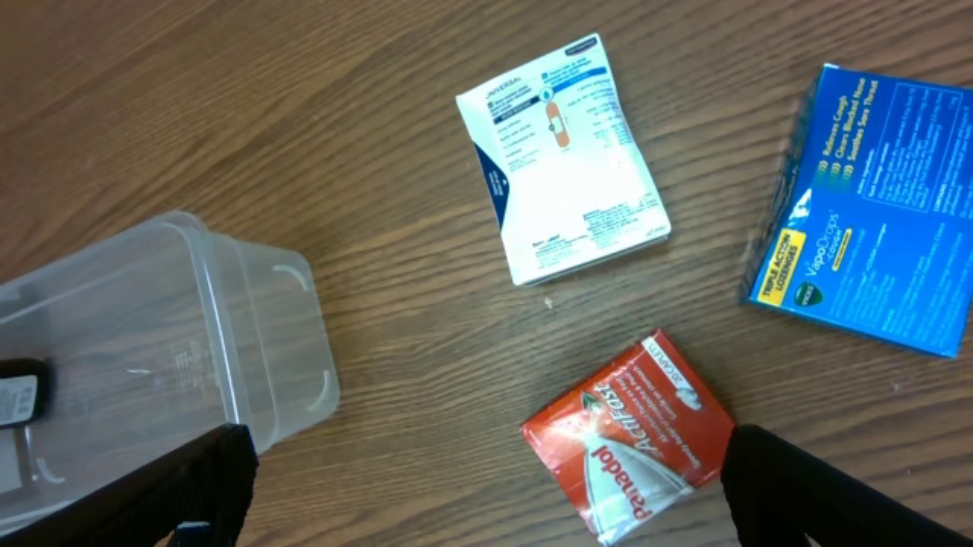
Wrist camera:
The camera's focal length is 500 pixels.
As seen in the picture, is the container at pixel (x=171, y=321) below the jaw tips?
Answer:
No.
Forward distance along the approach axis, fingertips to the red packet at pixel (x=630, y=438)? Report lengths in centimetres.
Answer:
Looks like 11.0 centimetres.
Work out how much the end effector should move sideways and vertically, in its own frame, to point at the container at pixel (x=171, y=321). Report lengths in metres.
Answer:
The alignment correction needed for the container at pixel (x=171, y=321) in the gripper frame is 0.232 metres to the left and 0.113 metres down.
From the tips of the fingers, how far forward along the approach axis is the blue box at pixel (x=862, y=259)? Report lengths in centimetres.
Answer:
12.3 centimetres.
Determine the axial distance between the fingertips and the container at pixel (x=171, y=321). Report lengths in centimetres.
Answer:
The container at pixel (x=171, y=321): 24.0 centimetres.
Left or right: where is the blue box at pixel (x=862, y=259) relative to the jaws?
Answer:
I'm going with right.
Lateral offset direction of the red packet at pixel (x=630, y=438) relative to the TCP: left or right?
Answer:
My answer: right.
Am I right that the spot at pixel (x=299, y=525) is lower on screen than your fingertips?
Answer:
Yes.
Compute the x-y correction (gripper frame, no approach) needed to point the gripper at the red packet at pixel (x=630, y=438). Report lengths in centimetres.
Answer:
Go 7.0 centimetres to the right and 10.0 centimetres down.
